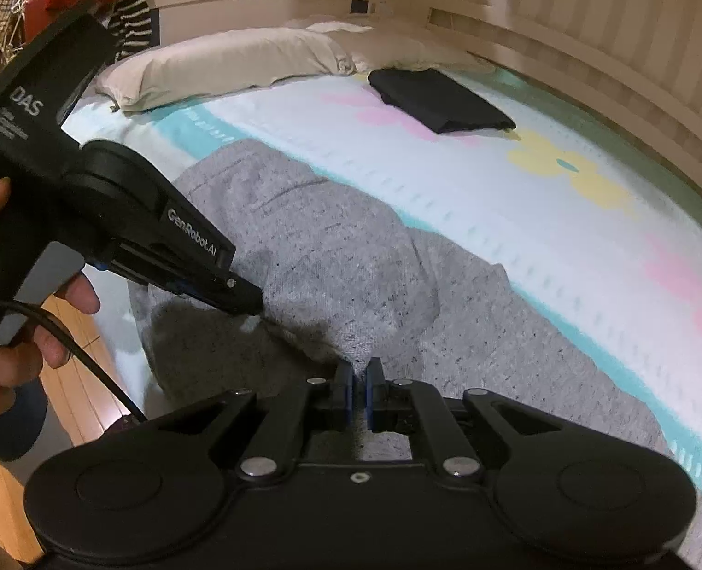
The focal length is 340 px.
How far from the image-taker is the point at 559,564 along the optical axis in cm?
3.0

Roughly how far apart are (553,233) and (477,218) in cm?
10.9

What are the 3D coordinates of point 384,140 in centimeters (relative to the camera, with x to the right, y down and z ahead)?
(4.6, -20.7, 45.9)

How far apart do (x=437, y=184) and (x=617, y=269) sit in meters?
0.26

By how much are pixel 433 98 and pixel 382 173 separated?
0.28 m

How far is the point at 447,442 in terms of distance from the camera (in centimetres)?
6.5

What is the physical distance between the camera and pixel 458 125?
1.705 feet

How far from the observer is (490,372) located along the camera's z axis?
187 millimetres

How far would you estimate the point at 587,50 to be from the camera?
28.32 inches

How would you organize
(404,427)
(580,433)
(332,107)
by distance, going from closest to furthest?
(580,433) < (404,427) < (332,107)

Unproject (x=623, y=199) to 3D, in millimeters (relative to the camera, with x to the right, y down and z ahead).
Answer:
(527, -177, 504)

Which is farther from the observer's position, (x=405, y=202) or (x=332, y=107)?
(x=332, y=107)

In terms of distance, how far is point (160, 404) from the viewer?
0.18m

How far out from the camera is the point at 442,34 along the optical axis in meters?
1.02

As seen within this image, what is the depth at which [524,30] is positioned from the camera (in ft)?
2.71

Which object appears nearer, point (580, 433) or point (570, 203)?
point (580, 433)

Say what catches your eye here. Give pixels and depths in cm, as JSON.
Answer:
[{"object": "headboard", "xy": [588, 63], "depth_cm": 74.5}]

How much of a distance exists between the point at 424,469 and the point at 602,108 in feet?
4.19
